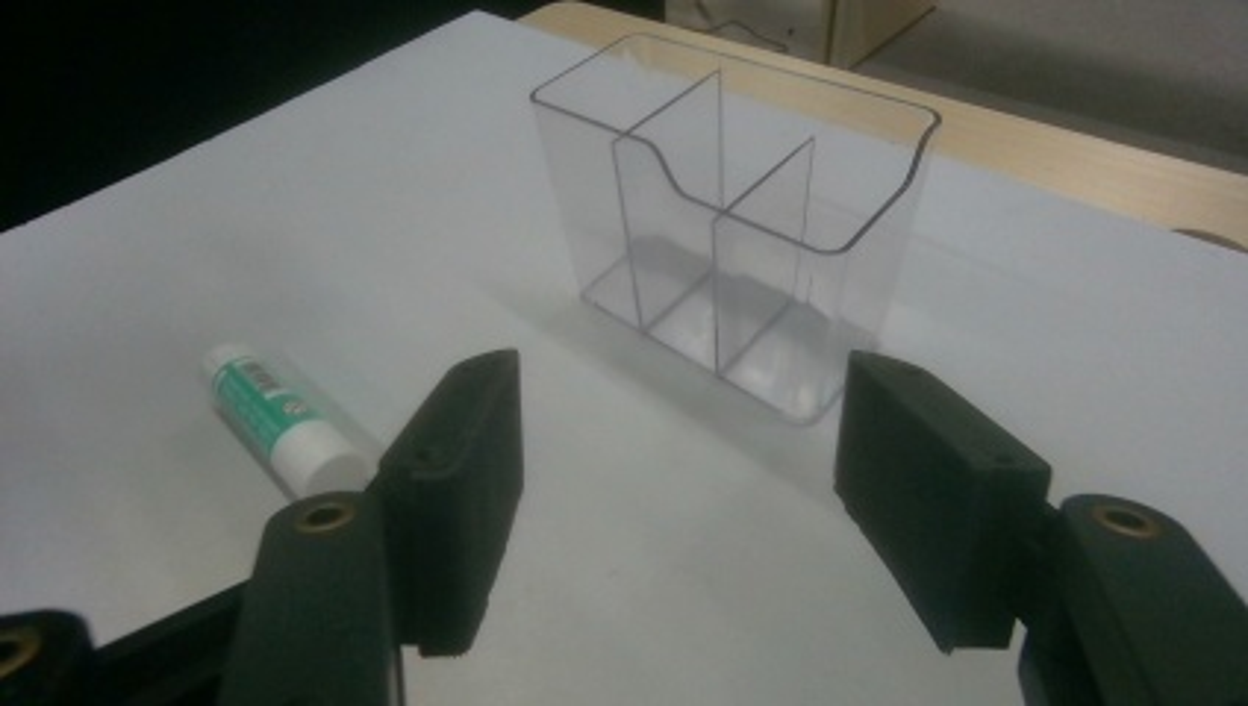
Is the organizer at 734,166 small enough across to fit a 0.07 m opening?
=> no
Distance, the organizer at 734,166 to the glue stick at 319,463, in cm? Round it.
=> 20 cm
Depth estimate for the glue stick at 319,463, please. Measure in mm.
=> 229 mm
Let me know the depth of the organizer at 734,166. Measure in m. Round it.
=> 0.26 m
